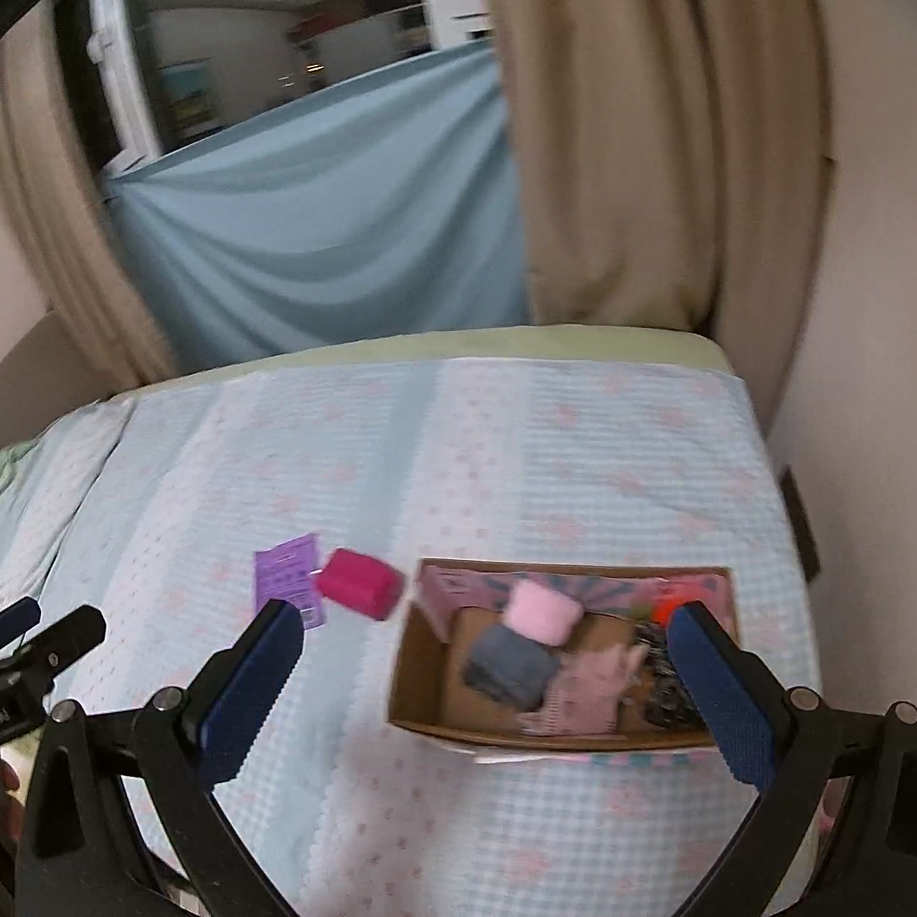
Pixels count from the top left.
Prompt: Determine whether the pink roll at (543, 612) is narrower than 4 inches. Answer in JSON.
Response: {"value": true}

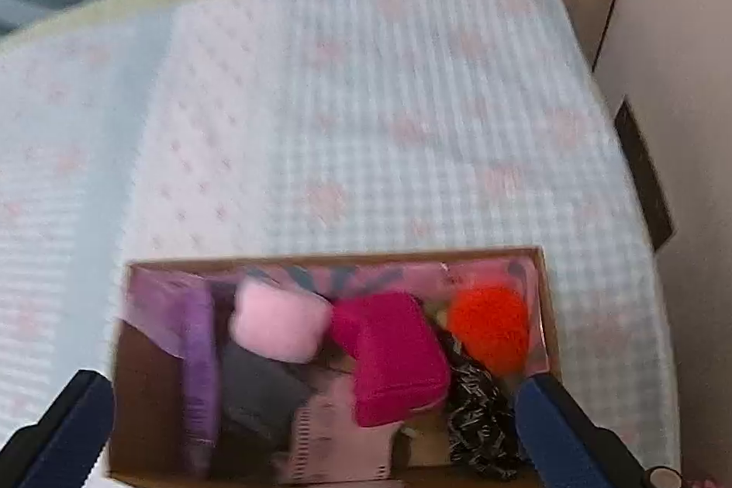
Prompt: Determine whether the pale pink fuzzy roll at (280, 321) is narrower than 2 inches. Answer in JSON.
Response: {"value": false}

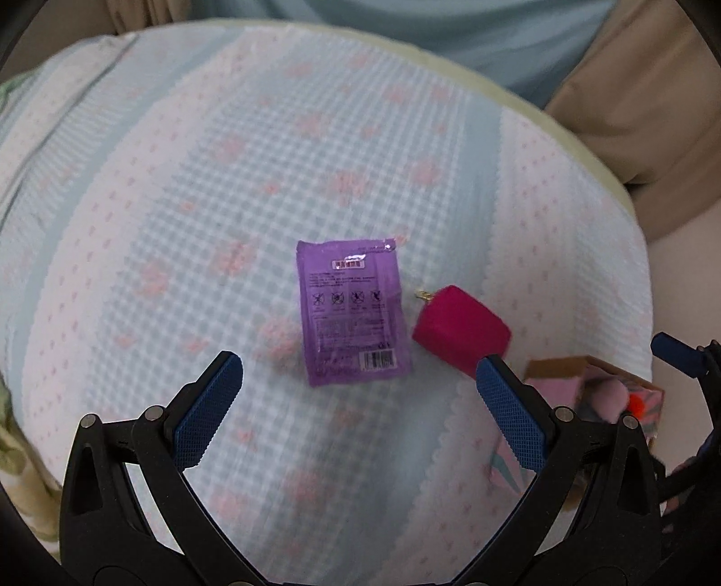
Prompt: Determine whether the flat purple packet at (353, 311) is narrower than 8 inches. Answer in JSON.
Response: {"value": true}

